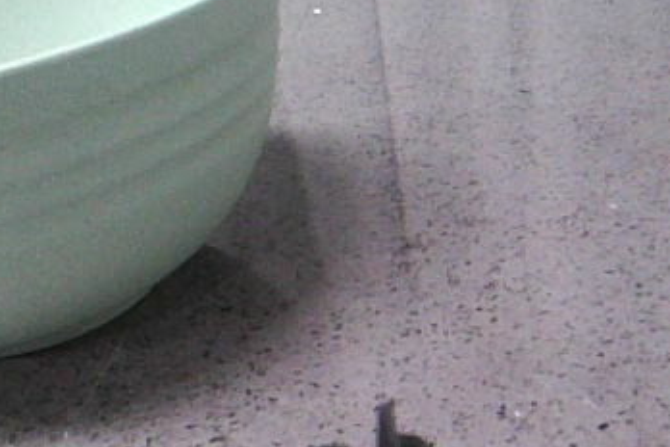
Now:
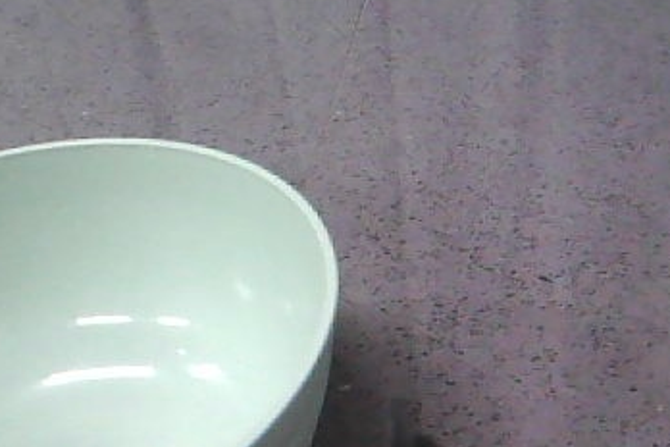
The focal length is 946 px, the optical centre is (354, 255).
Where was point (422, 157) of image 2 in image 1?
[401, 36]
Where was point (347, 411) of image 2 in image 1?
[317, 204]
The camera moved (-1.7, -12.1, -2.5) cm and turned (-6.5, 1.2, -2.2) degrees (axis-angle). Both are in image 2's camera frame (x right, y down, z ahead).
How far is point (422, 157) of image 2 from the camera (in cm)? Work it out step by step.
In image 1: (401, 36)
Lens distortion: small
Corrected for the turn = (401, 36) rotated by (6.5, -1.2, 2.2) degrees = (393, -79)
Disparity in y = -79 - 157 = -236 px
Pixels from centre = -79 - 255 = -334 px
Depth = (focal length × move down - pixels from centre × move ahead) / disparity = (946 × (-12.1) - (-334) × (-2.5)) / (-236) = (-11446.6 - 835) / (-236) = -12281.6 / (-236) = 52.0 cm
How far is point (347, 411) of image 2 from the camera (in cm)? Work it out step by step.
In image 1: (317, 204)
Lens distortion: small
Corrected for the turn = (317, 204) rotated by (6.5, -1.2, 2.2) degrees = (301, 93)
Disparity in y = 93 - 411 = -318 px
Pixels from centre = 93 - 255 = -162 px
Depth = (focal length × move down - pixels from centre × move ahead) / disparity = (946 × (-12.1) - (-162) × (-2.5)) / (-318) = (-11446.6 - 405) / (-318) = -11851.6 / (-318) = 37.3 cm
